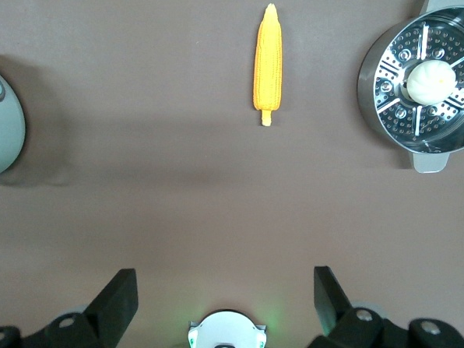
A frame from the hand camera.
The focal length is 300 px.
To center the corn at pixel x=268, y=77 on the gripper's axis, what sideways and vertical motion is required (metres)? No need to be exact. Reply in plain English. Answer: To line the gripper up with the corn at pixel x=268, y=77 in its own frame, it should move 0.05 m to the right and 0.17 m up.
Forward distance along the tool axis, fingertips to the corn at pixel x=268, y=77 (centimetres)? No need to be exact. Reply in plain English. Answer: The axial distance from the jaws to the corn at pixel x=268, y=77 is 39 cm.
